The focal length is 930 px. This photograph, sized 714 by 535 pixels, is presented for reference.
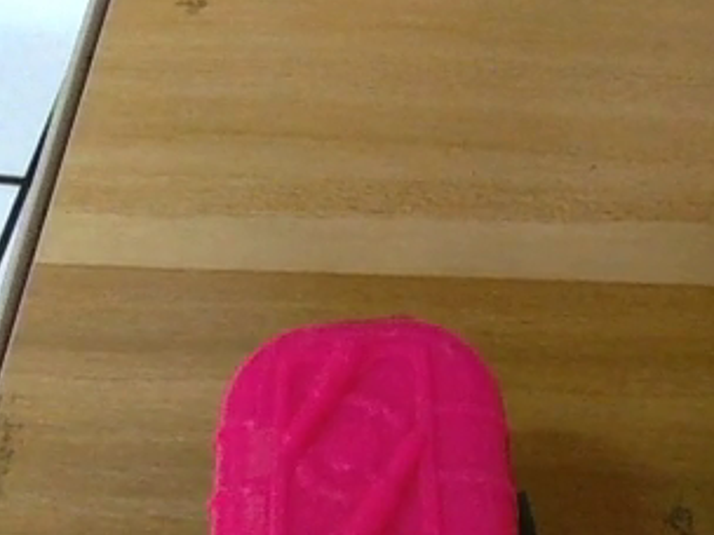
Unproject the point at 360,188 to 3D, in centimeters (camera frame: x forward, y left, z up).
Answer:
(12.7, -0.1, 1.0)

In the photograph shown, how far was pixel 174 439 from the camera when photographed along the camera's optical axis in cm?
11.0

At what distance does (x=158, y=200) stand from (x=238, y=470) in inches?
2.51

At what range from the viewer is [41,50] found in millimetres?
375

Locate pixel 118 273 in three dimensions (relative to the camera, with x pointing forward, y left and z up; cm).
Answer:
(12.3, 3.1, -0.1)

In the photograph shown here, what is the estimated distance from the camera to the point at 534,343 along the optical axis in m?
0.112

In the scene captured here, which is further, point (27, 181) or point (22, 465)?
point (27, 181)

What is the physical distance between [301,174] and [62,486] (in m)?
0.052

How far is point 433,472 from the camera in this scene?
7.1 centimetres

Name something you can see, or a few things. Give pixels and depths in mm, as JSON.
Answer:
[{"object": "magenta-topped toy", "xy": [367, 493], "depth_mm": 70}, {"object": "shelf", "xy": [602, 71], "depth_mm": 135}]

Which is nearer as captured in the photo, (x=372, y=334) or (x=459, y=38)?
(x=372, y=334)

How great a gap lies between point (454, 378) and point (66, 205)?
74mm

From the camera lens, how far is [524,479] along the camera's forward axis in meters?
0.104

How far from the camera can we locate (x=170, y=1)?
150 mm

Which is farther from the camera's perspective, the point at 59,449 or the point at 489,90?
the point at 489,90

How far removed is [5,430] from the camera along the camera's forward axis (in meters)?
0.112

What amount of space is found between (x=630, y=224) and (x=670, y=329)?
0.63 inches

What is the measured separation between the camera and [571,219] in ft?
0.399
